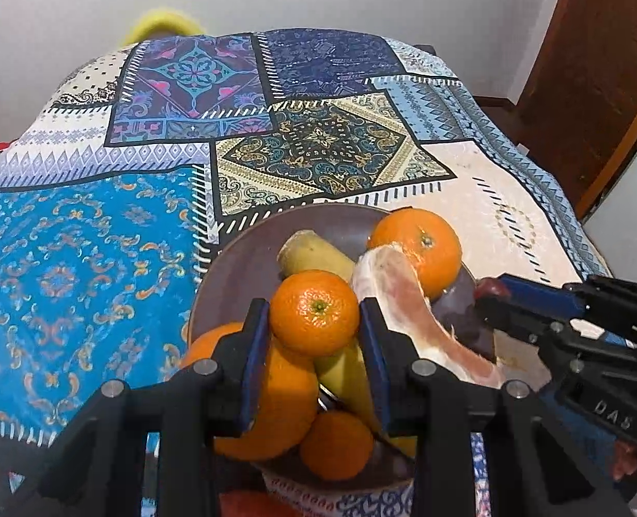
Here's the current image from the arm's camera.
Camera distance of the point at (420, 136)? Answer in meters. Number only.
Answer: 0.361
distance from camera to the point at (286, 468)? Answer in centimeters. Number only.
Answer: 13.8
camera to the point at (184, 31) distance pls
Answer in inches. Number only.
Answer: 33.3
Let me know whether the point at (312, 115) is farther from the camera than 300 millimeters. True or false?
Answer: True.
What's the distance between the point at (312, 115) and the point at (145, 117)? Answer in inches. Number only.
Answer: 7.9
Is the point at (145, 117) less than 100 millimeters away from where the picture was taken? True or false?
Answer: False.
